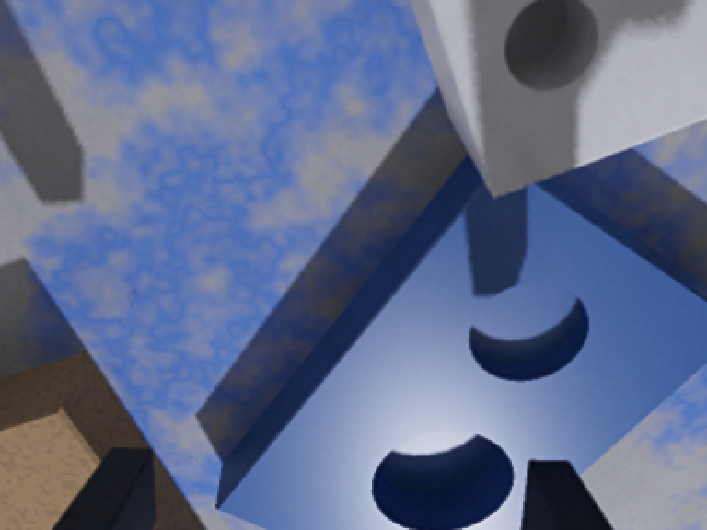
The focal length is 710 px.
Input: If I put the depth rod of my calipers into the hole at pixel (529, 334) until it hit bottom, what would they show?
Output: 6 millimeters
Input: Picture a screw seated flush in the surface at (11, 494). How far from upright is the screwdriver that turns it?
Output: 0 deg
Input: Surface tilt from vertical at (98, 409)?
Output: 0 deg
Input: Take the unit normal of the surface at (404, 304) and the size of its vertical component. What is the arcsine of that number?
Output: 90 deg
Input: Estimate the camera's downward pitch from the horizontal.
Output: 61 deg
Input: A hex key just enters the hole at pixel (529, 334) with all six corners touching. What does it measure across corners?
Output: 24 millimeters
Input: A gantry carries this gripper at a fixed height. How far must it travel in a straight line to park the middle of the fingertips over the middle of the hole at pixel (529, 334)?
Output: 42 millimeters
